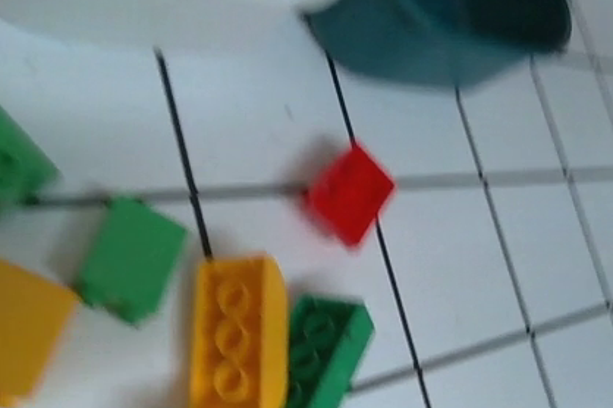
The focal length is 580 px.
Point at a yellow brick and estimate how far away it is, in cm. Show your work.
Position in the image: (236, 338)
Edge pixels: (190, 338), (289, 341)
Apparent span = √((289 − 190)² + (341 − 338)²) = 99 px
True span ≈ 3.8 cm
Depth = focal length × true span ÷ apparent span = 580 × 3.8 ÷ 99 = 22.3 cm
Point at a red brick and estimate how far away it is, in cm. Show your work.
Position in the image: (349, 192)
Edge pixels: (321, 169), (375, 223)
Apparent span = √((375 − 321)² + (223 − 169)²) = 76 px
True span ≈ 3.6 cm
Depth = focal length × true span ÷ apparent span = 580 × 3.6 ÷ 76 = 27.5 cm
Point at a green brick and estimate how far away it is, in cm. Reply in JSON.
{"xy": [317, 370], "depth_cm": 22.9}
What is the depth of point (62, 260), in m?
0.214
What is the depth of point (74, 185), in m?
0.223
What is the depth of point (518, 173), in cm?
38.9
